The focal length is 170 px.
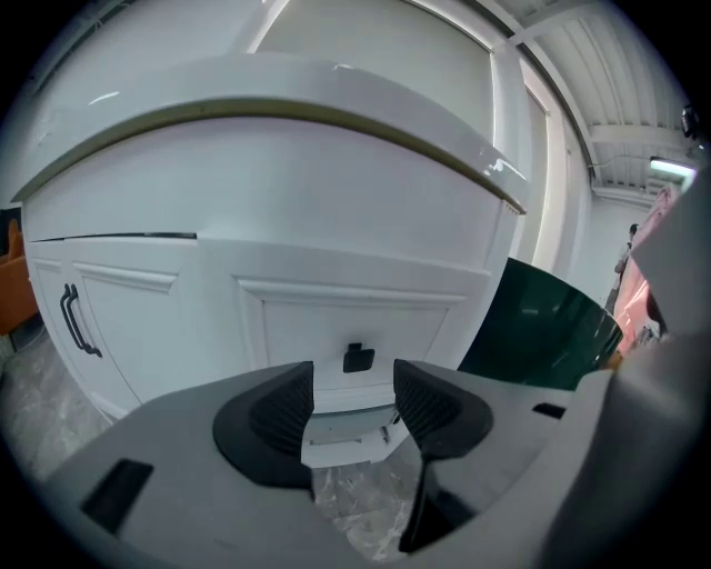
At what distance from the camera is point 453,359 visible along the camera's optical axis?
0.24 m

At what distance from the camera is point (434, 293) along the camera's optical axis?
17.5 centimetres

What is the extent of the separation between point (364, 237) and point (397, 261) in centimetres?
3.8

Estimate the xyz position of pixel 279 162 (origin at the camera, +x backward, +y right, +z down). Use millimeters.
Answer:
(-100, -54, -86)

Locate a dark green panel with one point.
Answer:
(544, 335)

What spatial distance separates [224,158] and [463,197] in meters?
0.21

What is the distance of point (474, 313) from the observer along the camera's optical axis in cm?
20.6

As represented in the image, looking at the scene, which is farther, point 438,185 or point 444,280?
point 444,280

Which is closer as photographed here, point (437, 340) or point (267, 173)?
point (267, 173)

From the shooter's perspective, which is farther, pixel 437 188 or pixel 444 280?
pixel 444 280

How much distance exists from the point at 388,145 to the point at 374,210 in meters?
0.06

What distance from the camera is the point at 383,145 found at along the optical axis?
111 millimetres

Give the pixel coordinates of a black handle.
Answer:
(72, 321)

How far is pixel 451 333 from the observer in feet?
0.70

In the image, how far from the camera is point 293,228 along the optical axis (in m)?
0.12

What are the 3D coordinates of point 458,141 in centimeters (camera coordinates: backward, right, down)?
(-11.1, 9.4, -12.8)

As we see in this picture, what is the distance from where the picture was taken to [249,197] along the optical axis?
0.346ft

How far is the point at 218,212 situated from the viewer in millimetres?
103

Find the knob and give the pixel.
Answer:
(358,359)

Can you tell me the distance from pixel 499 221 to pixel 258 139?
262 millimetres
